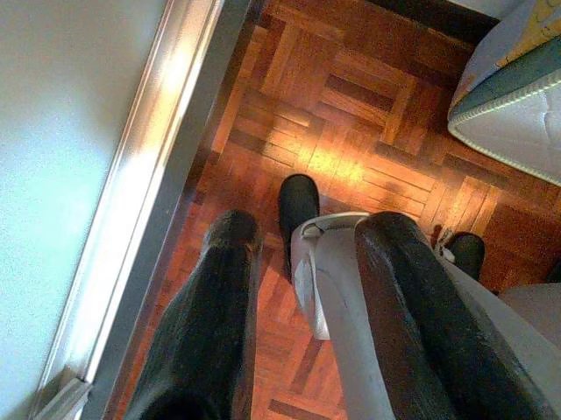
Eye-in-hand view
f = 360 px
Depth of the spot at pixel <301, 357> from the viewer?
[1] 361mm
[2] 719mm
[3] 2844mm
[4] 1430mm
[2] 719mm
depth of the spot at pixel <179, 243>
[1] 330mm
[2] 665mm
[2] 665mm
Please report the distance between the lens and the spot at pixel <275, 31>.
[1] 1170mm
[2] 610mm
[3] 318mm
[2] 610mm
